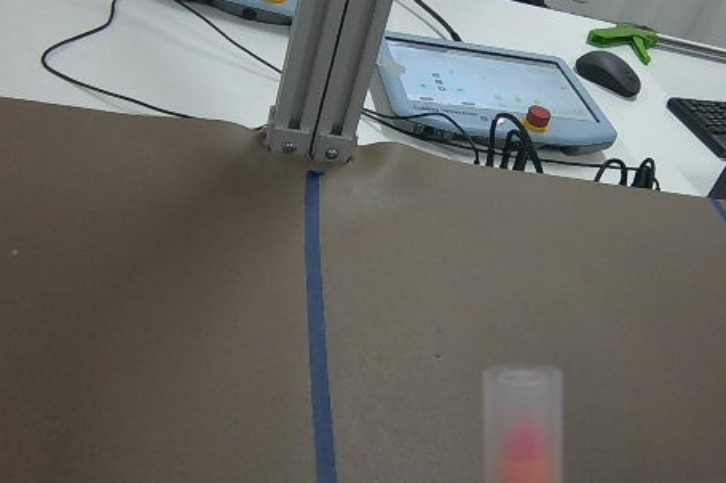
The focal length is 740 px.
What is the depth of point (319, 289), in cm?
47.4
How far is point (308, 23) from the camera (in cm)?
51.1
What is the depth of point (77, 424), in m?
0.353
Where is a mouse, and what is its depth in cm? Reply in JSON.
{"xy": [603, 69], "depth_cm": 114.6}
